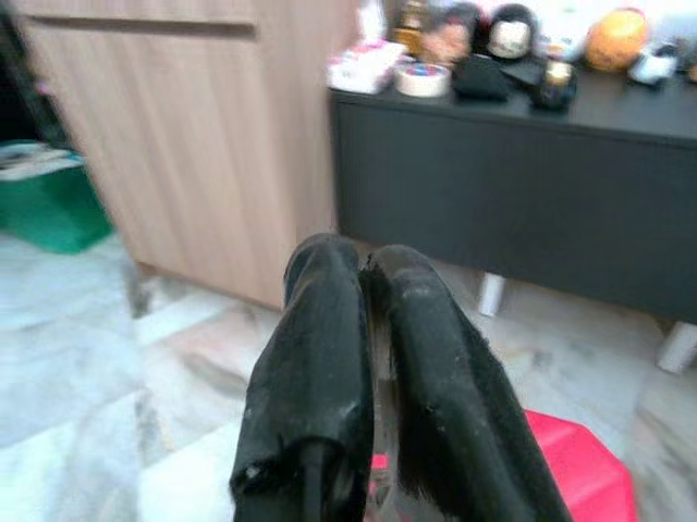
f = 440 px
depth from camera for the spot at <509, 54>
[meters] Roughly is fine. I'd say 0.97 meters.
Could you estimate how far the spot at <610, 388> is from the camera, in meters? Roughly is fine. The spot at <610, 388> sits about 0.98 meters away.
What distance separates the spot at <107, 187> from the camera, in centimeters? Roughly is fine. 111 centimeters, roughly.
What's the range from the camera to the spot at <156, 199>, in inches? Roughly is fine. 41 inches or so.
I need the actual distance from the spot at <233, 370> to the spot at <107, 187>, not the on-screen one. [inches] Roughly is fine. Just about 22 inches.
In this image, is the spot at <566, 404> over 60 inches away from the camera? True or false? false
